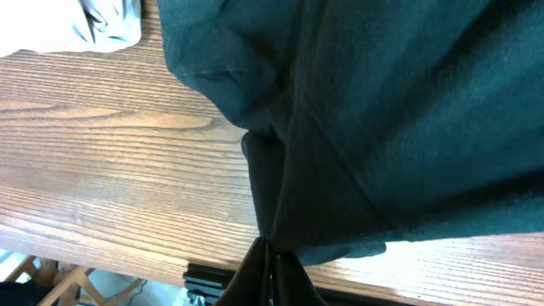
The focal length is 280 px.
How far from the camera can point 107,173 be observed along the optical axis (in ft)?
0.992

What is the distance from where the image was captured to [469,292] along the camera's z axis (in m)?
0.275

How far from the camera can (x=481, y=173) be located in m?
0.193

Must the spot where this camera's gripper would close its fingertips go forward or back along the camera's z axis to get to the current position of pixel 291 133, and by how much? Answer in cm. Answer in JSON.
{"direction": "forward", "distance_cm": 11.1}

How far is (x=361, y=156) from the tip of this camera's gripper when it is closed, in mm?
131

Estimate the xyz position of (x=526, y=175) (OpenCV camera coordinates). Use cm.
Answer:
(17.3, 1.5, 18.7)

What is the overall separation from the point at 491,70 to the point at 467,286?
21.9 cm

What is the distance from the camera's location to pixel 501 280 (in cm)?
25.9

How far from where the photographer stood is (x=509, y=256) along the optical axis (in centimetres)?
24.2

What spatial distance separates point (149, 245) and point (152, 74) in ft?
0.751

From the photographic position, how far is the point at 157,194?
30.1cm

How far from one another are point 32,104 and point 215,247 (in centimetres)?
24.2

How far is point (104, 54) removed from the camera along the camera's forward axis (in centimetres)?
23.0

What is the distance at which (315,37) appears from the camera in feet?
0.602

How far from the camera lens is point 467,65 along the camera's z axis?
0.168 meters

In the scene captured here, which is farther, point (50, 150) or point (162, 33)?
point (50, 150)

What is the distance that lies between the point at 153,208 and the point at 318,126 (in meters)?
0.219

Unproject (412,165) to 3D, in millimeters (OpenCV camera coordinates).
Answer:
(100, 8, 197)

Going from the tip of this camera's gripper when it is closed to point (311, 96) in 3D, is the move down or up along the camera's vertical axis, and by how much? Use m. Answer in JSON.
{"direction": "up", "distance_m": 0.074}

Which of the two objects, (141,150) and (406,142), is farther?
(141,150)

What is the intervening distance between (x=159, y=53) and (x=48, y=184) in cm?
24.7

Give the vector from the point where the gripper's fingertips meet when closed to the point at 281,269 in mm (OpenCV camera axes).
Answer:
(3, -5, -26)

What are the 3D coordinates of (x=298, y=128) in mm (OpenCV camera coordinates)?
(19, -19, 205)

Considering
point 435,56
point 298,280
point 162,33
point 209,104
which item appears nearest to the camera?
point 298,280

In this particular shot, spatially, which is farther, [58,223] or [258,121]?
[58,223]

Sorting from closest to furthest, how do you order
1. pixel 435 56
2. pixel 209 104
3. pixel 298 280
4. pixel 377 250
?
pixel 298 280
pixel 435 56
pixel 209 104
pixel 377 250

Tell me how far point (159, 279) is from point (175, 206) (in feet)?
0.514
